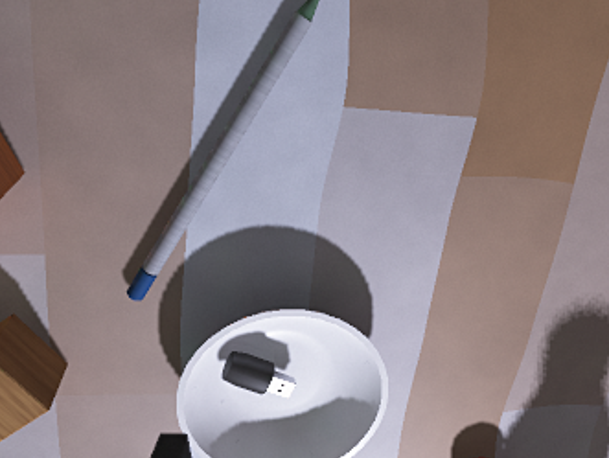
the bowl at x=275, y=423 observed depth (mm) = 306
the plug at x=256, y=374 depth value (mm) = 278
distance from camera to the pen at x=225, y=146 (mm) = 247
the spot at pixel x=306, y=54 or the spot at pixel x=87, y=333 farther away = spot at pixel x=87, y=333
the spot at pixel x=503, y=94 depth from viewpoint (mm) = 258
